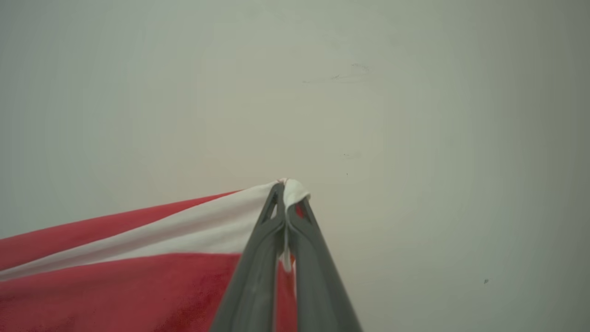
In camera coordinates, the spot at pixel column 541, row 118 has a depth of 11.2 inches.
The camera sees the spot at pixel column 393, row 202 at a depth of 11.8 inches.
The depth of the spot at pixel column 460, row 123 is 11.4 inches.
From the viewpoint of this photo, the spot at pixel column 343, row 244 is 12.0 inches away.
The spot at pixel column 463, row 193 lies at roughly 11.7 inches from the camera.
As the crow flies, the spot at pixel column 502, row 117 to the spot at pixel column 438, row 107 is 3.4 inches.
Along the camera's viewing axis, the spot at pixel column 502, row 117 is 11.2 inches out.
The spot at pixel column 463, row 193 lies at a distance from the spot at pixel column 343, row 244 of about 6.8 inches.
